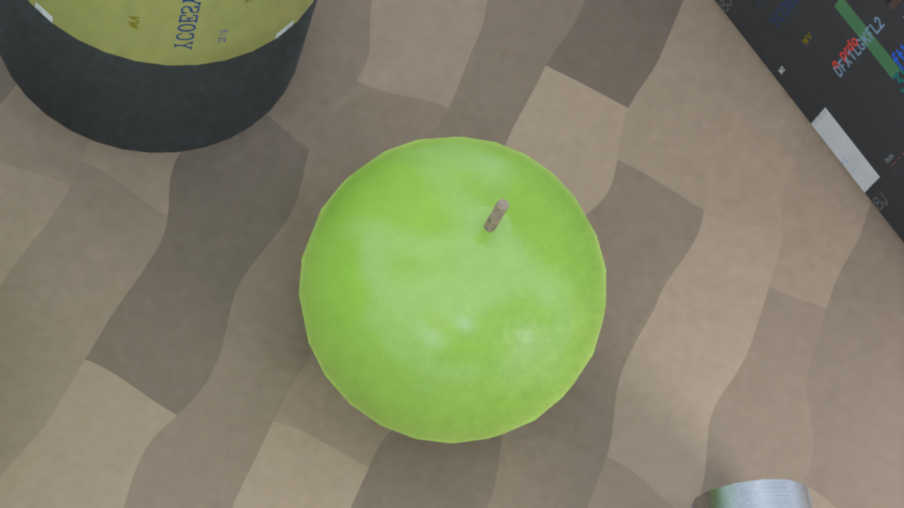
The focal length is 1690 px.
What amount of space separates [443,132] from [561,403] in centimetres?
7.6

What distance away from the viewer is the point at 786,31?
0.447 m

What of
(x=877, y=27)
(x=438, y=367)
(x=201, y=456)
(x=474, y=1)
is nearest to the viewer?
(x=438, y=367)

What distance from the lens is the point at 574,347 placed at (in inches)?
13.96

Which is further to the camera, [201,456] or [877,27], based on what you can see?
[877,27]

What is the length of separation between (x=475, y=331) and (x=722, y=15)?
0.164m

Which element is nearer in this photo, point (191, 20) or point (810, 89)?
point (191, 20)

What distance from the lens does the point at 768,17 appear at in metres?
0.450

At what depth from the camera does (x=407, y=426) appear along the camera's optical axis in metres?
0.359

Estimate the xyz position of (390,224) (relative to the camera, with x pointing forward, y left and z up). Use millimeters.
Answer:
(346, 13, 6)

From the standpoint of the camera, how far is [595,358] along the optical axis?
409mm

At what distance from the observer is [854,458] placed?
415 millimetres

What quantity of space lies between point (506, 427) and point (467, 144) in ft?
0.200

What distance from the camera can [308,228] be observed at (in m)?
0.406

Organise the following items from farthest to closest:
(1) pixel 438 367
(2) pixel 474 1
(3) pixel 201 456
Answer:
1. (2) pixel 474 1
2. (3) pixel 201 456
3. (1) pixel 438 367

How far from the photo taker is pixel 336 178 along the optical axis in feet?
1.356

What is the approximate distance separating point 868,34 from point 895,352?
81 millimetres

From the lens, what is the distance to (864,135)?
1.443 feet

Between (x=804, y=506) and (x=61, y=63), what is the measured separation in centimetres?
19.3

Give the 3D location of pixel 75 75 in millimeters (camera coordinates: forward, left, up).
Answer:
(379, 84, 40)

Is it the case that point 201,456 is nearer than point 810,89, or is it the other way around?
point 201,456

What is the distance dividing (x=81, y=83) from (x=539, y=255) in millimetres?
114

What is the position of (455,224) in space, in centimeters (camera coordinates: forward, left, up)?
(34.5, -0.1, 0.6)
